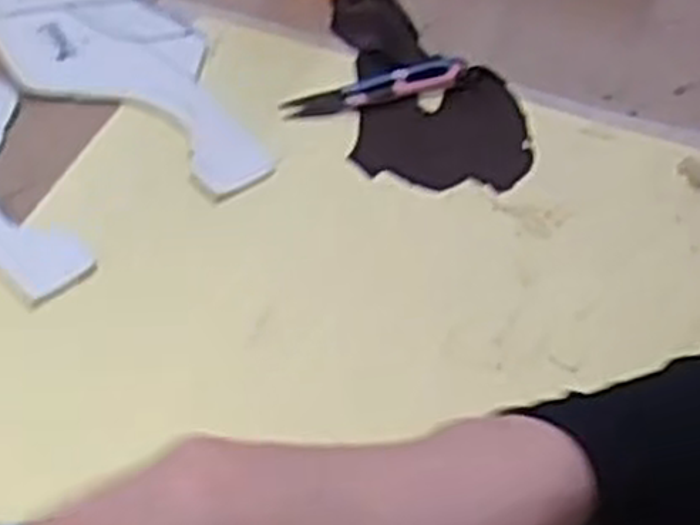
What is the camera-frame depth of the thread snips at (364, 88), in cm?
57.9
